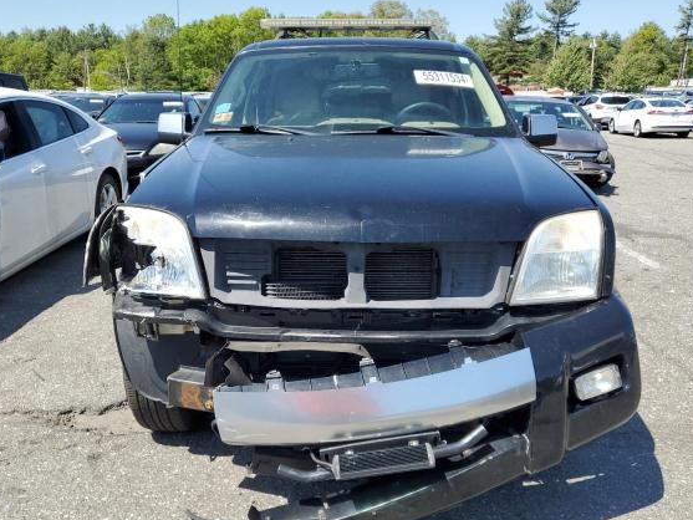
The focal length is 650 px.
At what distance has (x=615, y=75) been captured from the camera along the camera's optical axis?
72.2 metres

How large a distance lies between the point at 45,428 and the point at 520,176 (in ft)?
8.20

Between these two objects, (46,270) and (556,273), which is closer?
(556,273)

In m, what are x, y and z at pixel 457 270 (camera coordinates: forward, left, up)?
(2.24, -0.38, -0.04)

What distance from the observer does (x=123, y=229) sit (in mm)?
2339

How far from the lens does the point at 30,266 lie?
5978mm

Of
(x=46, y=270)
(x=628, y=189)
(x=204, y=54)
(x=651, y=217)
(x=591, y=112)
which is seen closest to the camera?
(x=46, y=270)

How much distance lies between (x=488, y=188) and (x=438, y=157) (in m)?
0.44

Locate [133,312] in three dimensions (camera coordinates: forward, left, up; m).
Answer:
(2.20, 0.72, -0.18)

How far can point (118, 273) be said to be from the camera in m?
2.40

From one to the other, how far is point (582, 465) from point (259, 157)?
193 centimetres

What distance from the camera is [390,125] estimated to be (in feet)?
11.0

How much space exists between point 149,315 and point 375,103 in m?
1.87

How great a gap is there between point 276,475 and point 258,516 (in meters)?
0.15

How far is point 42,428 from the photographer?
10.3 feet

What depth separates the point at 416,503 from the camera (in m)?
2.03

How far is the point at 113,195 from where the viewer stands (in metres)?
6.86

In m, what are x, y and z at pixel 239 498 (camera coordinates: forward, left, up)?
(2.63, 0.43, -0.97)

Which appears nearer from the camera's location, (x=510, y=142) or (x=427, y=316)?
(x=427, y=316)

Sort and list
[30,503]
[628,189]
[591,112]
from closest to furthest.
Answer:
[30,503]
[628,189]
[591,112]

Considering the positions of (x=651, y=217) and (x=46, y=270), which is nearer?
(x=46, y=270)

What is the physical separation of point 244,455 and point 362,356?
40.4 inches

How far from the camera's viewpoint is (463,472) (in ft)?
6.70
